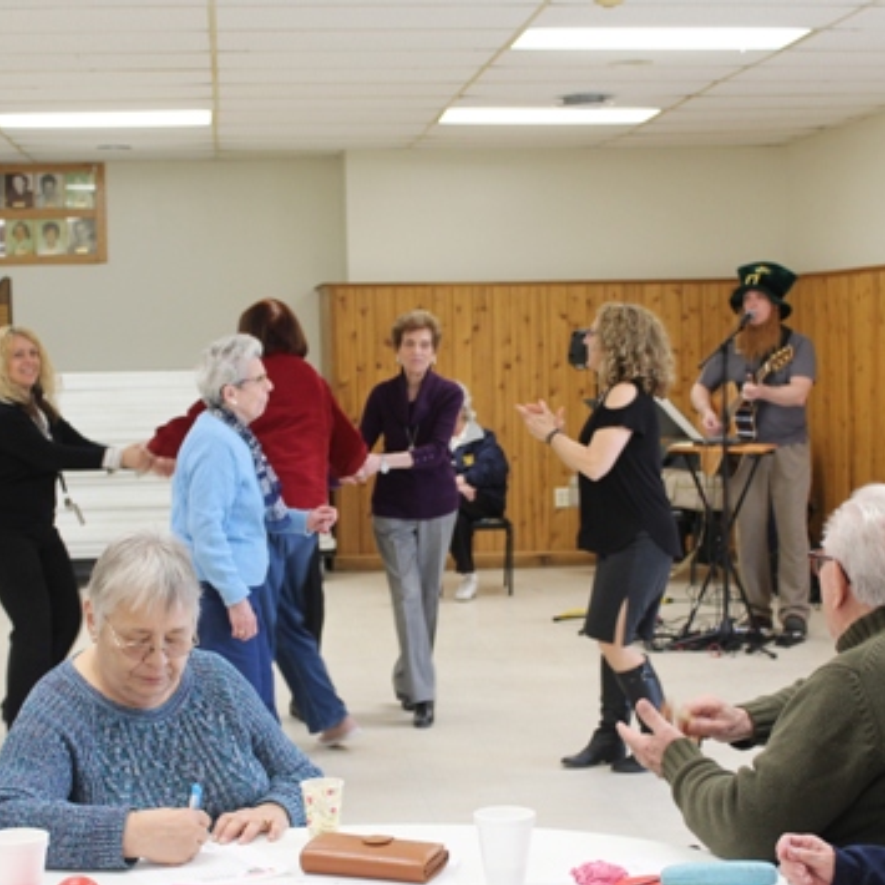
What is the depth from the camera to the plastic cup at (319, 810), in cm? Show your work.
Opposite edges: (321, 777), (321, 834)
Actual span parallel to the image plane ≈ 9.5 cm
Span in the image = 834 - 777 = 57 px
Focal length ≈ 1790 px
Distance = focal length * actual span / span in the image = 1790 * 9.5 / 57 = 298.3 cm
